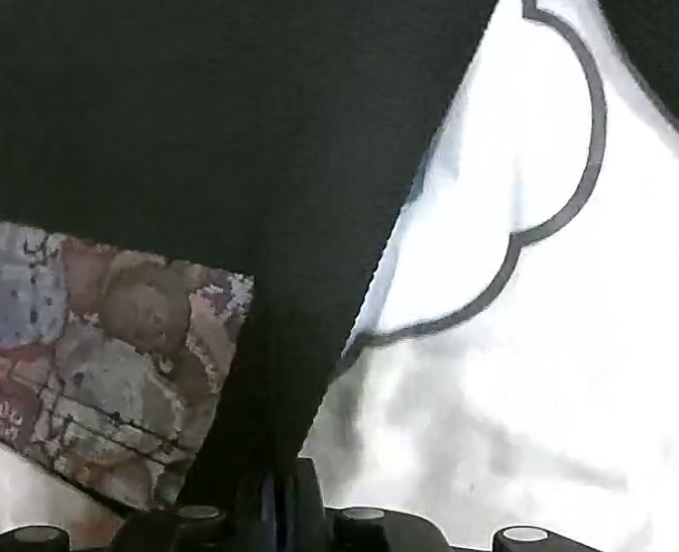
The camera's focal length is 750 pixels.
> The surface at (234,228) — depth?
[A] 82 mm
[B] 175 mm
B
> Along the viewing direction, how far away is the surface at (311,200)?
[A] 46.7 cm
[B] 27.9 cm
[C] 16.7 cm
C
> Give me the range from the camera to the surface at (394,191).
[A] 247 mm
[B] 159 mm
B
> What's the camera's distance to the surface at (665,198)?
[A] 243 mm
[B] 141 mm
B
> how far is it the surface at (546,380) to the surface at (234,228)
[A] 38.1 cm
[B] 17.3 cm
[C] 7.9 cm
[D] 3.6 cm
C
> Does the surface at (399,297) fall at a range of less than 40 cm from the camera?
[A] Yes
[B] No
A
